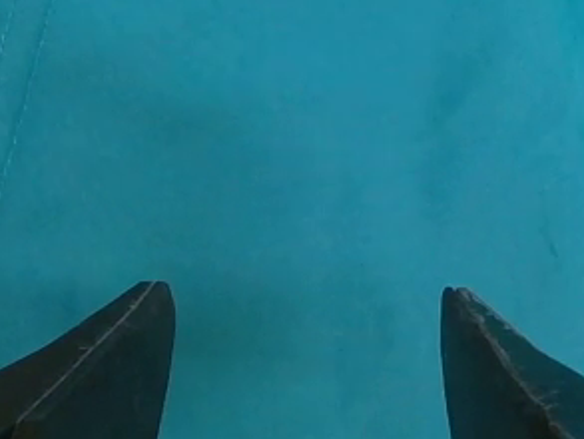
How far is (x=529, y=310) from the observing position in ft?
0.734

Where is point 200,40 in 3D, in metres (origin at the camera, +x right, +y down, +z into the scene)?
(-0.024, -0.047, 0.203)

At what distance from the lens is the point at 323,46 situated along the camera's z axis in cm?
20.9

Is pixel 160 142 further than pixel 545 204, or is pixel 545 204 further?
pixel 545 204

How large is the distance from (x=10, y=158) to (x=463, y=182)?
12.0 cm

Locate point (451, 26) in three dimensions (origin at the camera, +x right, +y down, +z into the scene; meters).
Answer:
(0.045, -0.055, 0.215)

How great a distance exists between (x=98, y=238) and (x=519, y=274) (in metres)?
0.117

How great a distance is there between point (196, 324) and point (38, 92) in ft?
0.231

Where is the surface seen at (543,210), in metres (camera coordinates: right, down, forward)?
(0.074, -0.003, 0.224)

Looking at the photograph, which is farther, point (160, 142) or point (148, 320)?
point (160, 142)

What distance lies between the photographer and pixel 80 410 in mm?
97

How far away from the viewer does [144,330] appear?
0.419 ft

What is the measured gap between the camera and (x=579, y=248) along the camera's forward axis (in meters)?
0.227

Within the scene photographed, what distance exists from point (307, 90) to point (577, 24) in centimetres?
8.5

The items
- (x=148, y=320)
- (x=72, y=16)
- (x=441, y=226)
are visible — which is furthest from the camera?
(x=441, y=226)

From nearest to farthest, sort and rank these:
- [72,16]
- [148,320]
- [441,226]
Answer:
1. [148,320]
2. [72,16]
3. [441,226]

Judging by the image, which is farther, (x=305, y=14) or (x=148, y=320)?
(x=305, y=14)

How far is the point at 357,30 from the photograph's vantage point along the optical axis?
0.211 m

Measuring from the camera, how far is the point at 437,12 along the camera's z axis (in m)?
0.214

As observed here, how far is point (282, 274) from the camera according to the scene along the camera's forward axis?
0.210 m

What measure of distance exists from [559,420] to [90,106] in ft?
0.486

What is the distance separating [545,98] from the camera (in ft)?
0.729

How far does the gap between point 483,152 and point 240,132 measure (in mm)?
70
